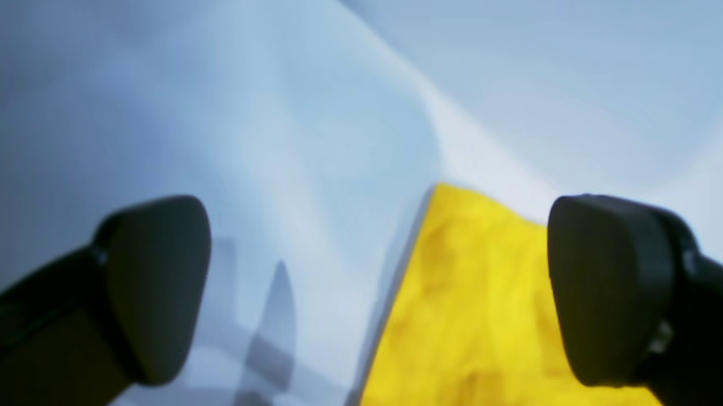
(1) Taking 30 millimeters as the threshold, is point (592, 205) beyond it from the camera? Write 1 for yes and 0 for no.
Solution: 1
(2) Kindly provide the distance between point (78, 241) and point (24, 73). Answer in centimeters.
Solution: Estimated: 7.7 centimeters.
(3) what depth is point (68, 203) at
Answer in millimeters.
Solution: 184 millimeters from the camera.
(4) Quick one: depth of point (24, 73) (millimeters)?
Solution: Point (24, 73) sits about 196 millimeters away.
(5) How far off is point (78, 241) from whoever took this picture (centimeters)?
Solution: 18.1 centimeters.
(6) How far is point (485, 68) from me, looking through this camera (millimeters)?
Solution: Maybe 176 millimeters.
